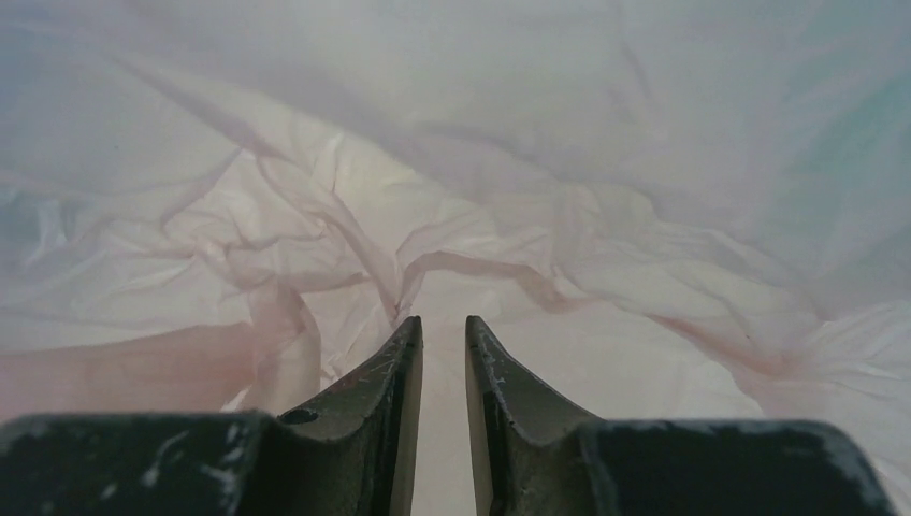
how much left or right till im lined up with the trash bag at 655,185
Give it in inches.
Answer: Right: 5.7 inches.
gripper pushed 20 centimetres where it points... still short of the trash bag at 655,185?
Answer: No.
